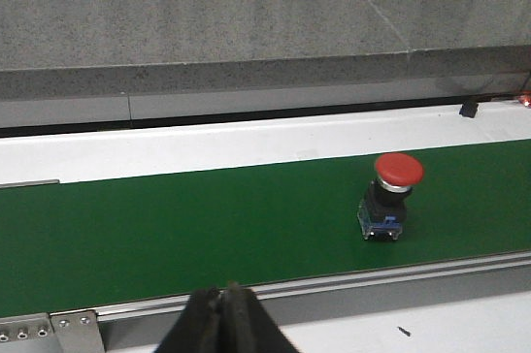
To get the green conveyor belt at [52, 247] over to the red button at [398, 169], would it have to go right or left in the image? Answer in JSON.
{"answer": "right"}

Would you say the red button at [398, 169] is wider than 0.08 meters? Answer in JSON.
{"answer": false}

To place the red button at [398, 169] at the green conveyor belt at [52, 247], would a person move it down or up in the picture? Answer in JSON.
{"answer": "down"}

